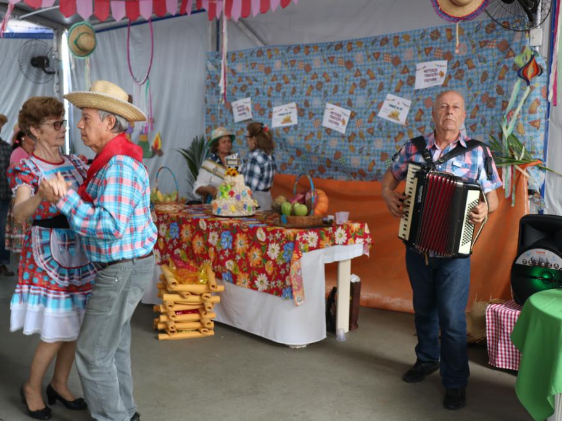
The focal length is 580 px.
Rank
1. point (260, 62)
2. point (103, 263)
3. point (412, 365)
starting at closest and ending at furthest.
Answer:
point (103, 263)
point (412, 365)
point (260, 62)

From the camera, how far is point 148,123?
7.47 m

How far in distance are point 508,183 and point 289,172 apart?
7.32ft

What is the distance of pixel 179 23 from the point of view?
23.1 feet

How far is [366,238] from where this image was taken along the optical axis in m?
4.28

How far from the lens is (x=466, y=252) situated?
299 cm

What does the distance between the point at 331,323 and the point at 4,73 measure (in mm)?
7346

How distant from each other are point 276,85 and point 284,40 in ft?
1.51

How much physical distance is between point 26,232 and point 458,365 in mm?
2378

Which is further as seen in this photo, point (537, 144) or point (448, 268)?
point (537, 144)

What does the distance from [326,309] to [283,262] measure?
80cm

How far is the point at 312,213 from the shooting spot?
13.4 ft

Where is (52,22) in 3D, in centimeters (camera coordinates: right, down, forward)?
(-333, -274, 837)

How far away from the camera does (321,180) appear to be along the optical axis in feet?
18.2

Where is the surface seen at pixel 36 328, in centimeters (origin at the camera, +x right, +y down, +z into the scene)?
(-118, 57, 277)

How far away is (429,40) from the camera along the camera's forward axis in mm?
4839

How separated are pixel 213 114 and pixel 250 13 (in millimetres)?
1185

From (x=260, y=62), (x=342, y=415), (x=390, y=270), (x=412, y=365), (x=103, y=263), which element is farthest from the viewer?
(x=260, y=62)

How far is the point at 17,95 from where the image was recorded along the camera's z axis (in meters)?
9.12

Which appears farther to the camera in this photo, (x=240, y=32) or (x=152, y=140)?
(x=152, y=140)

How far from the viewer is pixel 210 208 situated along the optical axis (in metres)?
4.90

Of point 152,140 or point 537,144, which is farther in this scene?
point 152,140

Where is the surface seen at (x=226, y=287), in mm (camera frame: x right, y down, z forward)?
(-412, 585, 4395)
